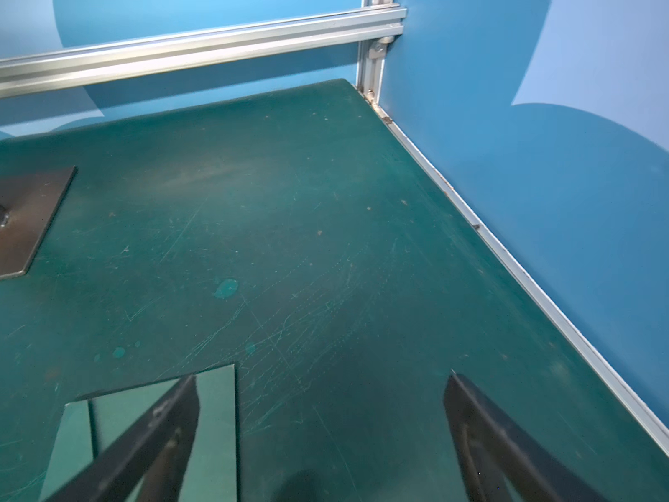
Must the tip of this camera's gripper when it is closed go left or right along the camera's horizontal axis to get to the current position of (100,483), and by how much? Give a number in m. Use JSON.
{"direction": "left", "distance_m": 0.047}

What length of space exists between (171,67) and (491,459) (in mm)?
462

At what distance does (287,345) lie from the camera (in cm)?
22.1

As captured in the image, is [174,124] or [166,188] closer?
[166,188]

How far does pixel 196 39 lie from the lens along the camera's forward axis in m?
0.352

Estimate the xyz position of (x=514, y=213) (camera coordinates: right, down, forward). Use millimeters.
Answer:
(180, -37, 294)

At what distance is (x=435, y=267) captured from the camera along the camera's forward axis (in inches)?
10.64

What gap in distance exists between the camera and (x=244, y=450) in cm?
18.3

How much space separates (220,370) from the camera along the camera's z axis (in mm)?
205

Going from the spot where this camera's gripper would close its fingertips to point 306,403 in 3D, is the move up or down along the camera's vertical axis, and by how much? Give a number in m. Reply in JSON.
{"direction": "down", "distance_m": 0.052}

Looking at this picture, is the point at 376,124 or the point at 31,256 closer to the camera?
the point at 31,256

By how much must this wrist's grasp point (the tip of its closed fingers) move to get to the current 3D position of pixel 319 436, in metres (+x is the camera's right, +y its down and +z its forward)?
(-0.009, 0.067, 0.093)

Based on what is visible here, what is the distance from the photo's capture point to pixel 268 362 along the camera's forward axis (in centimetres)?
21.3

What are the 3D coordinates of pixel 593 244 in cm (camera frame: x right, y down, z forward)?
(20.1, -0.5, 23.3)

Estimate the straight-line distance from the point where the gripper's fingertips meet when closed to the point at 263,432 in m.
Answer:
0.121

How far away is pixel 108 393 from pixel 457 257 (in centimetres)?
30.2

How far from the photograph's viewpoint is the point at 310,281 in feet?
0.830

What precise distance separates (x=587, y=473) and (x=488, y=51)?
32.5 centimetres

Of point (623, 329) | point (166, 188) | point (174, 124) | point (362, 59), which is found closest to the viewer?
point (623, 329)

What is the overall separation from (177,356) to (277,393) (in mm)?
82

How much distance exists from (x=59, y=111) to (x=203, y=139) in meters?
0.227

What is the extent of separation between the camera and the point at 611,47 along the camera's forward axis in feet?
0.635

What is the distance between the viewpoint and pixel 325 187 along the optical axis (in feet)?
1.065

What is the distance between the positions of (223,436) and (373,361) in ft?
0.370

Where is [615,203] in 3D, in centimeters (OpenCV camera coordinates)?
(20.0, -3.2, 21.3)

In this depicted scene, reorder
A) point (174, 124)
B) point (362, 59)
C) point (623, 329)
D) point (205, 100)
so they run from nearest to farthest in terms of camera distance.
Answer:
1. point (623, 329)
2. point (174, 124)
3. point (205, 100)
4. point (362, 59)

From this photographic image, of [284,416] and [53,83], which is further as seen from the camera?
[53,83]
